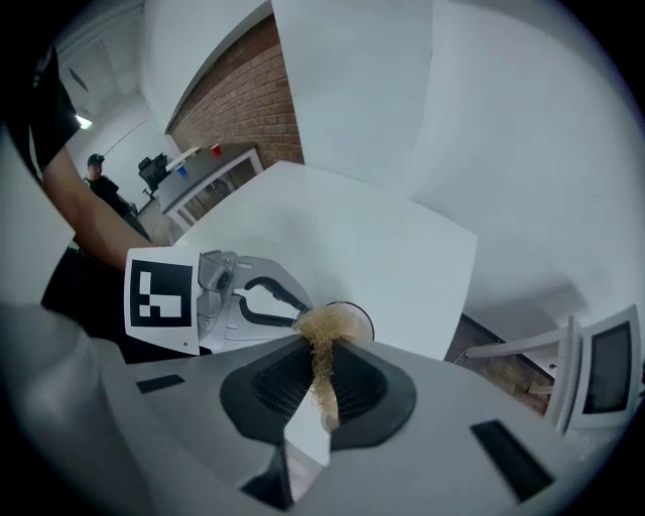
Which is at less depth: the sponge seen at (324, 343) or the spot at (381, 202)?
The sponge seen at (324, 343)
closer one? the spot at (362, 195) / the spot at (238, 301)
The spot at (238, 301)
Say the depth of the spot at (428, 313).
244 millimeters
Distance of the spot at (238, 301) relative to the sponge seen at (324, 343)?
111 millimeters
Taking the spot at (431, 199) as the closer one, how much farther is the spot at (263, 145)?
519 millimeters
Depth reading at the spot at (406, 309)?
254 millimeters
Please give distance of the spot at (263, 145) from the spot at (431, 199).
1086 millimeters
